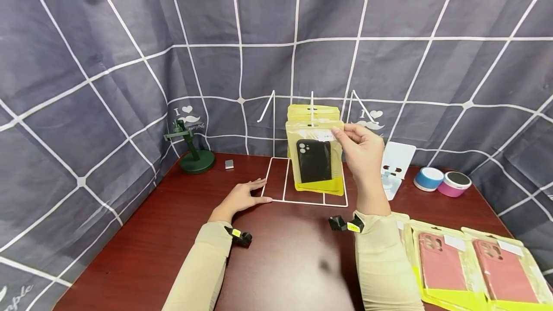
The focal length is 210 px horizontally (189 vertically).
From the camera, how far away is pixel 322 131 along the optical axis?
1.389 ft

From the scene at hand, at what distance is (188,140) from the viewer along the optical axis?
0.681 m

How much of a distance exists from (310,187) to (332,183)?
0.057 meters

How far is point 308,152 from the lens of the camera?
0.460 meters

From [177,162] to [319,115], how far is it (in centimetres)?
56.4

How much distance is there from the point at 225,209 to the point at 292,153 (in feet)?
0.781

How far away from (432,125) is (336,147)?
373 millimetres

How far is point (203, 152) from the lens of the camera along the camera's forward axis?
78.3 centimetres

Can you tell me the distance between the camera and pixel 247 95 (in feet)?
2.037

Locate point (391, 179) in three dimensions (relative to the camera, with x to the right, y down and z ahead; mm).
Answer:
(376, 87, 653)

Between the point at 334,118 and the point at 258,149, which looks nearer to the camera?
the point at 334,118

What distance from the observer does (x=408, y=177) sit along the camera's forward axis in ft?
2.222

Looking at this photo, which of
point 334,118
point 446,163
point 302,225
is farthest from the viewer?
point 446,163

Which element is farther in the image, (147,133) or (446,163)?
(446,163)

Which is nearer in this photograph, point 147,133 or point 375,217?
point 375,217

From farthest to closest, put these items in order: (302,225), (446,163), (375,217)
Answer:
(446,163), (302,225), (375,217)

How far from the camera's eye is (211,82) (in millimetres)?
644

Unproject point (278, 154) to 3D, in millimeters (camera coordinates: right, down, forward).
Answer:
(17, -5, 779)

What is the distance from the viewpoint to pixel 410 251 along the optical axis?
48.1cm

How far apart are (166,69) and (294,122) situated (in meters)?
0.427

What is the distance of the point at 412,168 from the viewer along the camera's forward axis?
72.3cm

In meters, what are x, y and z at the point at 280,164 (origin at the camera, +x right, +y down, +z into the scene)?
(0.026, 0.039, 0.748)

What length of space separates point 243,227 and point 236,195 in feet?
0.319
